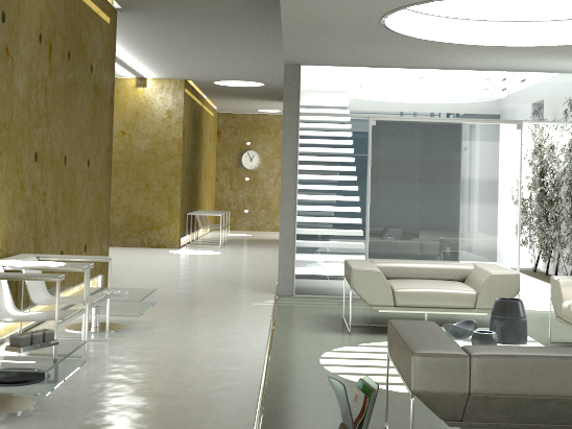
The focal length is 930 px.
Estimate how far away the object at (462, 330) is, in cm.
669.0
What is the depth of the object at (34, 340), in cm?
529.5
